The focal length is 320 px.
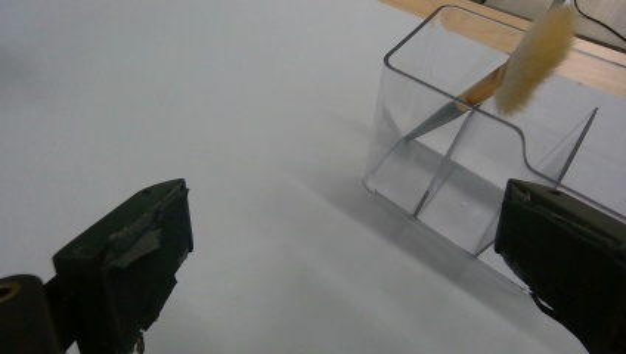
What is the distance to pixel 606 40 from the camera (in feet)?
4.39

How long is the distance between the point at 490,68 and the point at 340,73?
0.14m

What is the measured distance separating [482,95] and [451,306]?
0.395ft

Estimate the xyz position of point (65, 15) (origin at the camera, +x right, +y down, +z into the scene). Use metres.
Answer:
(-0.269, -0.176, 0.347)

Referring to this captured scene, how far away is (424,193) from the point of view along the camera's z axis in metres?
0.18

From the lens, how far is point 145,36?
325 millimetres

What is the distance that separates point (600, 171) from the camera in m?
0.19

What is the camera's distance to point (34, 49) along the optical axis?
0.32 metres

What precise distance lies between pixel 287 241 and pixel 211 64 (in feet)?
0.62

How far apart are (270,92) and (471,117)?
18.7cm

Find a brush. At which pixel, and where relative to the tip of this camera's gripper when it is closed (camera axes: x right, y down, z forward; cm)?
[526, 62], offset (4.7, -3.6, -3.0)

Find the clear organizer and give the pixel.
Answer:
(474, 140)

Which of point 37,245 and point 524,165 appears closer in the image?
point 524,165

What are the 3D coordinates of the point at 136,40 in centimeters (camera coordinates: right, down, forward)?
(-17.7, -13.7, 32.1)

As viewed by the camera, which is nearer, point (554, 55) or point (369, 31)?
point (554, 55)

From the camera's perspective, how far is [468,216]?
0.577 ft

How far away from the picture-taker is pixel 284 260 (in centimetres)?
19.6

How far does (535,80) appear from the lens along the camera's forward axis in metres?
0.08

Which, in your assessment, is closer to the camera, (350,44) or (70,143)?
(70,143)
